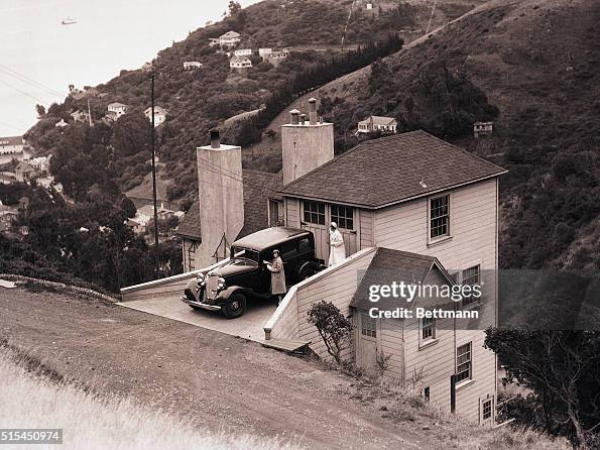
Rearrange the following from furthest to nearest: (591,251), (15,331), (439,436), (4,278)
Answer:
(591,251), (4,278), (15,331), (439,436)

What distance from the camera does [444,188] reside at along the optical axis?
23352 millimetres

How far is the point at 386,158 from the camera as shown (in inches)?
947

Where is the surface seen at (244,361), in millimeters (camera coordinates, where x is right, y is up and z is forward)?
(-1122, -2764, 17018)

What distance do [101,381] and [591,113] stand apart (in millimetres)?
69615

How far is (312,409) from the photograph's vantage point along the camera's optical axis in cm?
1460

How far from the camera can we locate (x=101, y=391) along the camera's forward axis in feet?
47.6

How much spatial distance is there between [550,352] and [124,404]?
13.1m

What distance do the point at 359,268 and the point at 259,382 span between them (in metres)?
6.56

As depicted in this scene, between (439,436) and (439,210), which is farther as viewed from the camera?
(439,210)

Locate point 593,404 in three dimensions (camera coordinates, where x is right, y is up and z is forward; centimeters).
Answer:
(816, -498, 2338)

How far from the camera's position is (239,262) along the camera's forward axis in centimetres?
2105

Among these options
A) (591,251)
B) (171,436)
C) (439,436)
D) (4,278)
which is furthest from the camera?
(591,251)

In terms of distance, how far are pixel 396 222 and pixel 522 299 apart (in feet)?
45.0

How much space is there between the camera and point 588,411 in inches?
951

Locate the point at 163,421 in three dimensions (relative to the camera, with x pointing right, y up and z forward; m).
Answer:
(-2.08, -3.00, 12.86)

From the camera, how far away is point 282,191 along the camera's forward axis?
23.9 meters

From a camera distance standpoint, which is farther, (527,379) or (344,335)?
(527,379)

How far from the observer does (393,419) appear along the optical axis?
47.8ft

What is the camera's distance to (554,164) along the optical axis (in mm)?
63934

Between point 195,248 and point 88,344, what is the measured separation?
14270 millimetres

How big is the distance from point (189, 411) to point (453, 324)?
1090 cm
